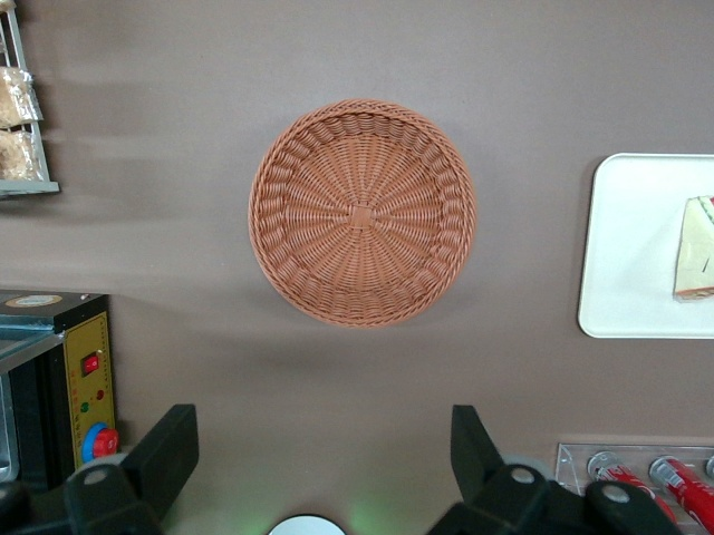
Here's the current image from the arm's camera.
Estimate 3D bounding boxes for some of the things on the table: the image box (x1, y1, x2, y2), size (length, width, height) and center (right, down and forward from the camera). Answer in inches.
round wicker basket: [249, 99, 475, 328], [11.3, 11.2, 2.2], [0.3, -2.6, 23.1] in

